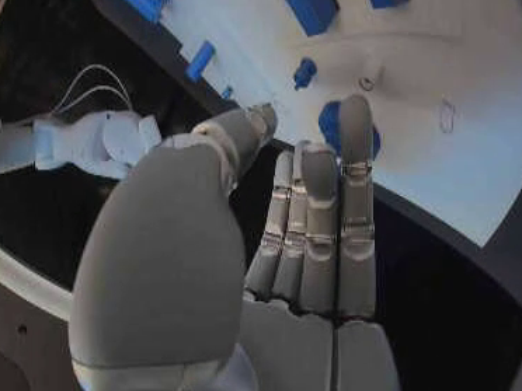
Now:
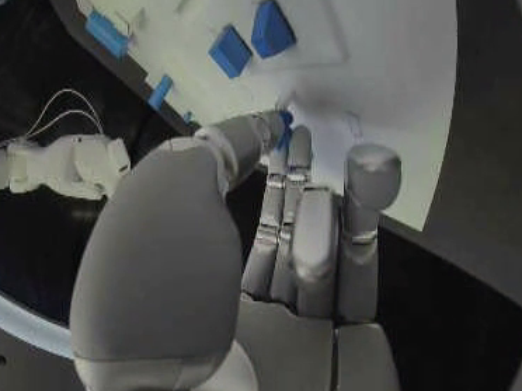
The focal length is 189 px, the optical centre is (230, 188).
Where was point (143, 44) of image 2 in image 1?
[181, 6]
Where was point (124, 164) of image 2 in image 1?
[156, 143]
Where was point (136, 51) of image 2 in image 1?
[171, 17]
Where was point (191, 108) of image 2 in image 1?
[233, 83]
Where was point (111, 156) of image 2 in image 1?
[142, 134]
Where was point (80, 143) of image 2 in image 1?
[109, 120]
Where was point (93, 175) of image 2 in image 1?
[122, 154]
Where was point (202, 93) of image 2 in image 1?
[252, 63]
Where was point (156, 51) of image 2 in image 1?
[197, 13]
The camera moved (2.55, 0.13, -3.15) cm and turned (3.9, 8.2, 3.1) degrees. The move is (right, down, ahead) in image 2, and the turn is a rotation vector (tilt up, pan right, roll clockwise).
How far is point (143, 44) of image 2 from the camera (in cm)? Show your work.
Same point in image 1: (181, 6)
Lens distortion: too large to triangulate
Depth ≈ 20.3 cm
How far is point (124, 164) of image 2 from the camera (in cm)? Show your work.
Same point in image 1: (156, 143)
Lens distortion: too large to triangulate
Depth ≈ 35.2 cm
